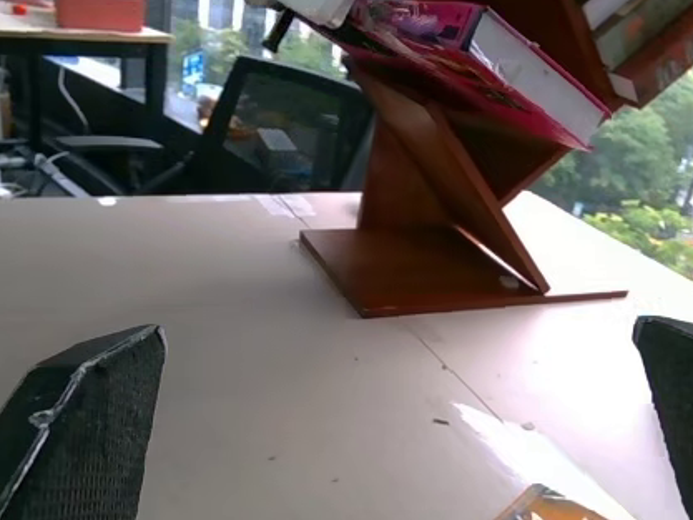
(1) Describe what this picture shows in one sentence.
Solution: A brown wooden shelf with slanted compartments holding books stands on a pale tabletop between two dark gripper fingers, with chairs and a window showing greenery behind it.
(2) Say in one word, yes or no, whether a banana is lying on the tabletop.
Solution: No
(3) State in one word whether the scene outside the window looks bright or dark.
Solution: Bright
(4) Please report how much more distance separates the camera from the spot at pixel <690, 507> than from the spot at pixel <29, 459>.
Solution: 24 mm
